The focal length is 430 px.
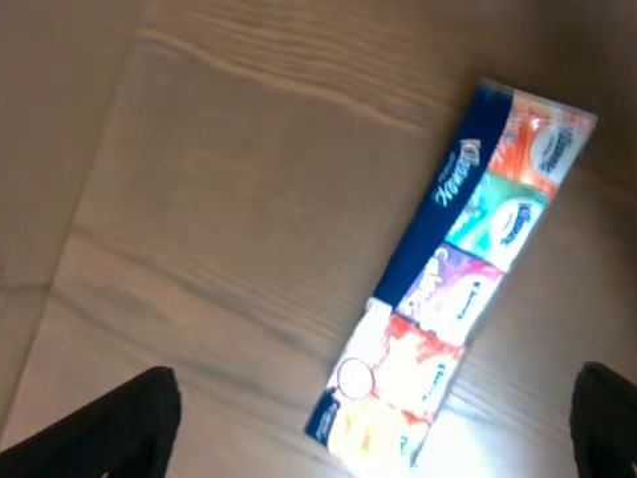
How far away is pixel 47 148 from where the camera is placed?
0.390 meters

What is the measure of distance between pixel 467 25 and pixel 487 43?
21mm

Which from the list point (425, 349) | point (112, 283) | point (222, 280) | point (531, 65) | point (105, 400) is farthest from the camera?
point (112, 283)

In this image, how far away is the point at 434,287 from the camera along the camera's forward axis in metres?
0.262

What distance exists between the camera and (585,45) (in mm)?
293

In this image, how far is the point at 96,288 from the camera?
1.381 feet

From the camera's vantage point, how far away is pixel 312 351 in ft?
1.151

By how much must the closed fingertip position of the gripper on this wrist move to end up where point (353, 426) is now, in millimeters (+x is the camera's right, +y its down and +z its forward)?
(17, 89, 184)

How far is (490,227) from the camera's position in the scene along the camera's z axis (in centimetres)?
25.4

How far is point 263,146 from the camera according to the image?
37.0cm

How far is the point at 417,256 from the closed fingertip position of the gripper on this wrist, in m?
0.183

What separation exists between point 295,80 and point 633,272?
295mm

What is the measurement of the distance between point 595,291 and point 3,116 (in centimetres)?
46.3

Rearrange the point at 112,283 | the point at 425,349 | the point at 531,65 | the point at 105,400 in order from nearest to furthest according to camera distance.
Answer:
the point at 105,400, the point at 425,349, the point at 531,65, the point at 112,283

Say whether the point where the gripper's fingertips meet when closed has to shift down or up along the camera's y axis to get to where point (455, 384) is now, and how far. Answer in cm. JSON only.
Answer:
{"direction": "down", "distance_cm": 7.5}

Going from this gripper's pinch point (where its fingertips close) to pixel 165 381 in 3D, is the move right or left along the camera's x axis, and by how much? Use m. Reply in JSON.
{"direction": "left", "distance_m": 0.039}

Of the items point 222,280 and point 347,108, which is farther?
point 222,280

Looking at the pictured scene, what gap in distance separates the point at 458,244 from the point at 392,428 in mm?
123

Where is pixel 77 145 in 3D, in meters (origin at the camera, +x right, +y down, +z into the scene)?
(-0.221, -0.086, 0.412)

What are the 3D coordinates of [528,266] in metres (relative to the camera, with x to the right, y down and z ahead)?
(0.152, 0.020, 0.301)

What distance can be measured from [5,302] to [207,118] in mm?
250

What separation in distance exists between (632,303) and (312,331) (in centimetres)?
23.4

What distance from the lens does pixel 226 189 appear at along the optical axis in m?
0.380

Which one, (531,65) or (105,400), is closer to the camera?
(105,400)

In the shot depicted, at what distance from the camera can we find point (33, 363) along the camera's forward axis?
44.3 cm

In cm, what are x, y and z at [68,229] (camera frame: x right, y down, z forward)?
(-24.1, -1.0, 43.4)

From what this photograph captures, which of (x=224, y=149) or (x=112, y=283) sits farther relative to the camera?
(x=112, y=283)
